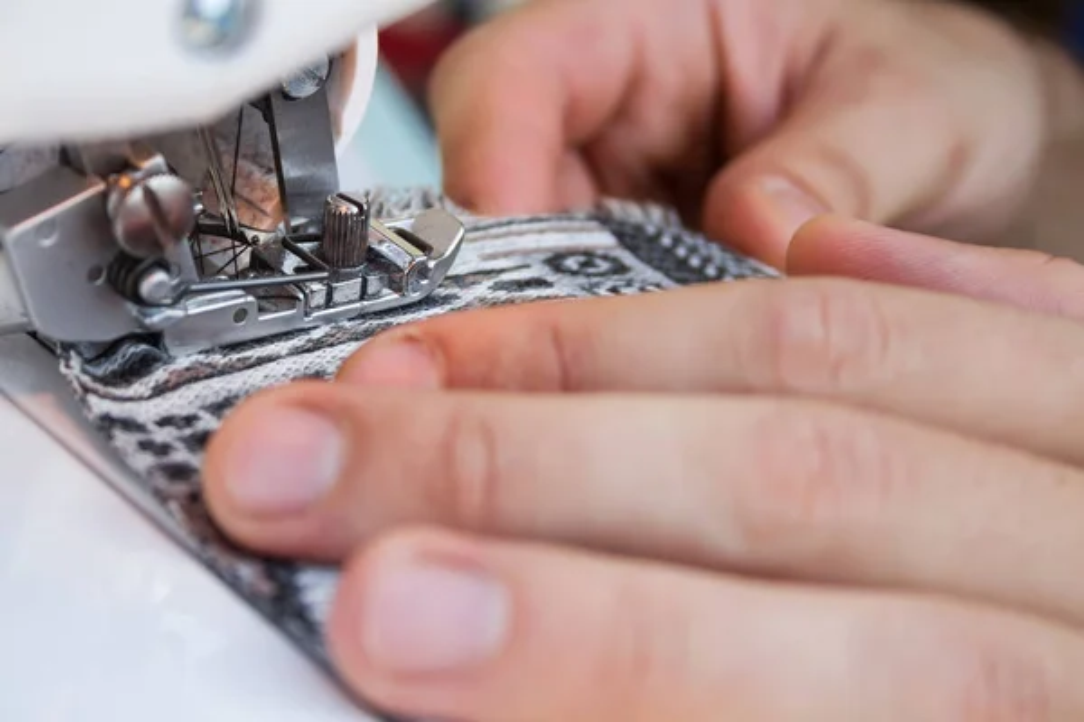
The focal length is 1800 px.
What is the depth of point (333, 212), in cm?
20.3
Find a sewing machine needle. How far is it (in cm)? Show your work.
Position in the image: (219, 183)
Edges: (205, 129), (235, 237)
Span in the image = √((235 − 205)² + (237 − 129)²) = 112 px
True span ≈ 1.3 cm
Distance from the camera = focal length × true span / span in the image = 1800 × 1.3 / 112 = 20.9 cm
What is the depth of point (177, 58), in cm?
17.0
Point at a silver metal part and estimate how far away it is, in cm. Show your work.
Position in the image: (315, 293)
Edges: (149, 325), (459, 246)
Span in the image = √((459 − 149)² + (325 − 246)²) = 320 px
True span ≈ 3.6 cm
Distance from the camera = focal length × true span / span in the image = 1800 × 3.6 / 320 = 20.2 cm
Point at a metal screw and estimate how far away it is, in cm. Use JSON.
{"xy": [345, 231], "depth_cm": 20.3}
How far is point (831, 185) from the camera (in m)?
0.28
